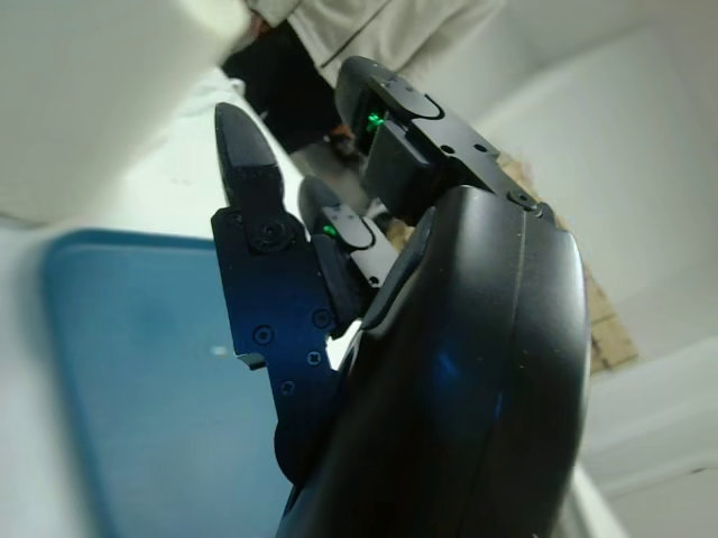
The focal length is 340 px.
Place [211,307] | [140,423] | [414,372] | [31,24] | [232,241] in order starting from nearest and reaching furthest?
[414,372] → [232,241] → [31,24] → [140,423] → [211,307]

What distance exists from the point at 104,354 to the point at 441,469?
23.2 cm

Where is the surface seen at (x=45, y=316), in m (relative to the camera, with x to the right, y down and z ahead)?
(-0.181, 0.032, 0.199)

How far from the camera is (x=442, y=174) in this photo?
3.60 inches

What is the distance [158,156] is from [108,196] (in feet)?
0.297

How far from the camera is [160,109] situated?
19.7cm

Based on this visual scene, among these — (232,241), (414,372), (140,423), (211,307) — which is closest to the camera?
(414,372)

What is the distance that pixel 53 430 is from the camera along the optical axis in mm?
177

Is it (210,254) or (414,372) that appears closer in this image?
(414,372)

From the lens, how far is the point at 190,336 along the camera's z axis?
262mm

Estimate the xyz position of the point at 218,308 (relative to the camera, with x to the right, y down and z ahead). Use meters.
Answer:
(-0.114, 0.040, 0.297)

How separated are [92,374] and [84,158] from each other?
0.420 feet

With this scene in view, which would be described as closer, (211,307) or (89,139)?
(89,139)

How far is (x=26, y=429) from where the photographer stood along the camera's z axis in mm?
168

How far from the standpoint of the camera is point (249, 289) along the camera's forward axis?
0.249 feet

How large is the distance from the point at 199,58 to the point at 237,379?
8.98 inches

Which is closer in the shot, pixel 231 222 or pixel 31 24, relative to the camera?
pixel 231 222

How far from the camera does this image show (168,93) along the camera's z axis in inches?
7.44

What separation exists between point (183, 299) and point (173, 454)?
0.369ft

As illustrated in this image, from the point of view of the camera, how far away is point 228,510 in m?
0.220

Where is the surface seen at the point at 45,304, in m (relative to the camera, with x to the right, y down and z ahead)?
(-0.183, 0.025, 0.201)

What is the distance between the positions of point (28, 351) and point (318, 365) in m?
0.210

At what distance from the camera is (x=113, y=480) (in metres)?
0.181
